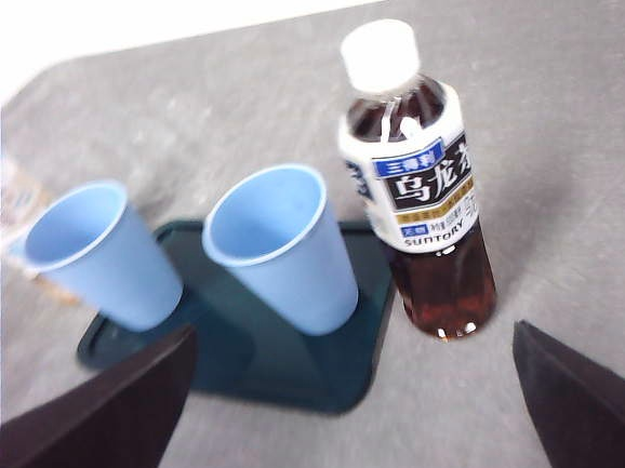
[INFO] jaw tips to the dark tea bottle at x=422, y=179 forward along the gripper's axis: 0.115 m.
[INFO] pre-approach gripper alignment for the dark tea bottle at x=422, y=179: 0.031 m to the right, then 0.008 m up.
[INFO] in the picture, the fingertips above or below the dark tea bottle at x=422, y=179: Below.
